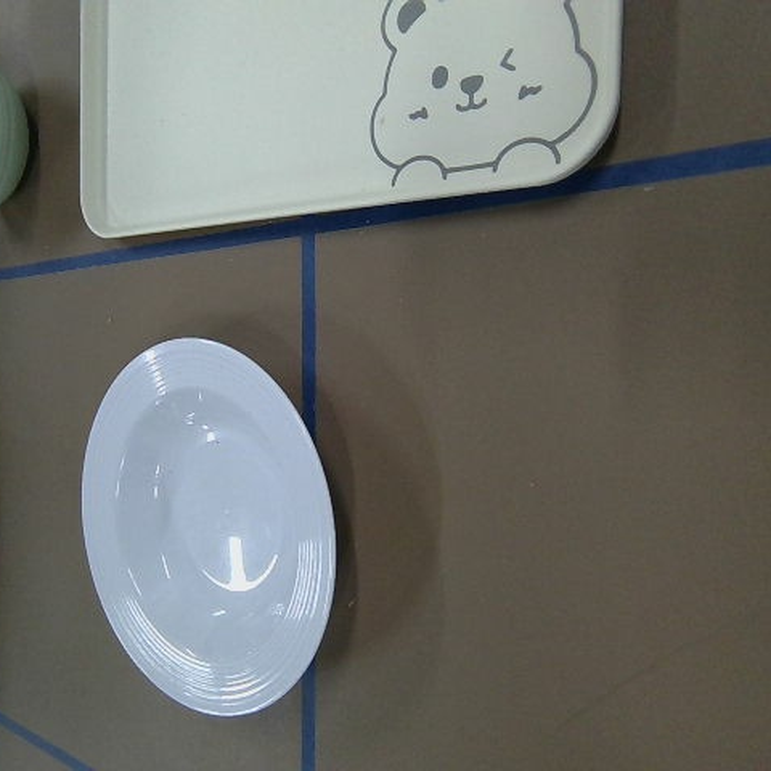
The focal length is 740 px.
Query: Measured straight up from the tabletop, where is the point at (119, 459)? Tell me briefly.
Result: Relative to the tabletop, the height of the point at (119, 459) is 2.9 centimetres.
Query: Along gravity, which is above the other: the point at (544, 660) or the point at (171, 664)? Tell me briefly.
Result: The one that's higher is the point at (171, 664).
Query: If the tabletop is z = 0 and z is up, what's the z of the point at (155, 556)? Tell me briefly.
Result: The point at (155, 556) is 1.8 centimetres above the tabletop.
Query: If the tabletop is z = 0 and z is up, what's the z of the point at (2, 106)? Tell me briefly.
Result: Relative to the tabletop, the height of the point at (2, 106) is 3.9 centimetres.
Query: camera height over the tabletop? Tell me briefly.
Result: The camera is 32.5 centimetres above the tabletop.
